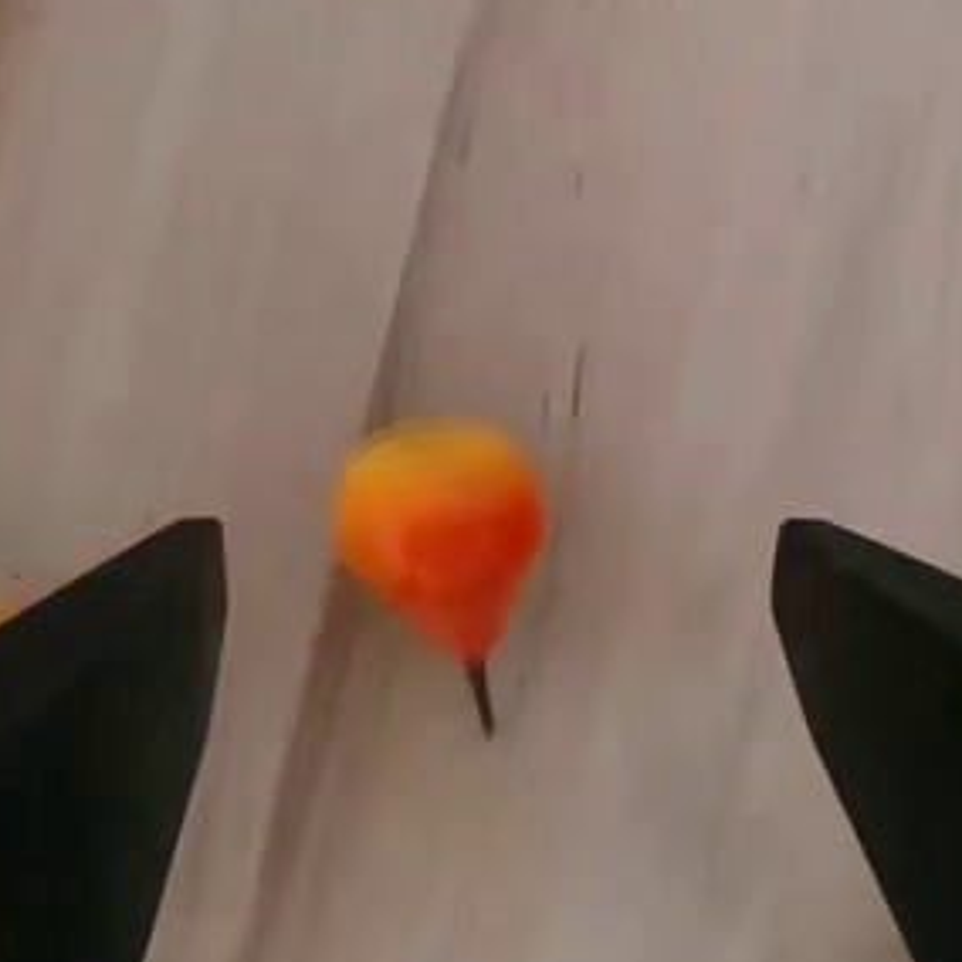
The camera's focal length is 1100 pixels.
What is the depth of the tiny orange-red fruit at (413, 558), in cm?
15.0
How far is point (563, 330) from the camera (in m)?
0.17
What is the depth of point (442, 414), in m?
0.17
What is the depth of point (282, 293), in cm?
17.3
